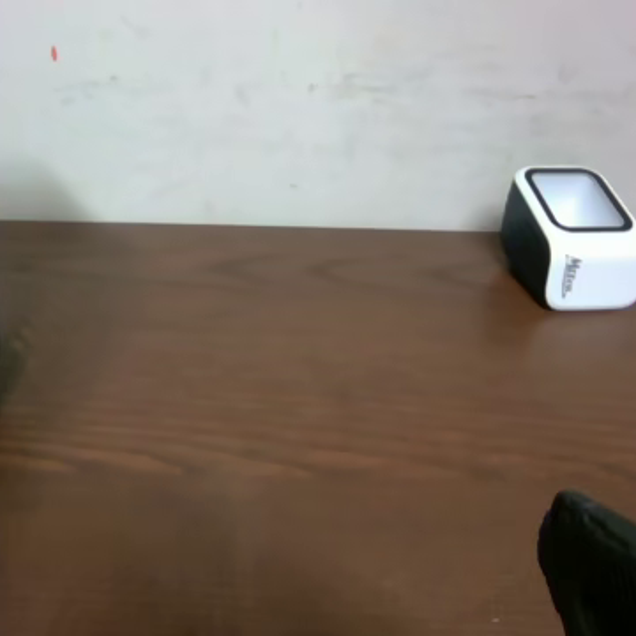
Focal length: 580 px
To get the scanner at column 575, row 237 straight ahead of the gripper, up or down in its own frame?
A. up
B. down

B

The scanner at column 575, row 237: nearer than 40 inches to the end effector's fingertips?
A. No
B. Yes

B

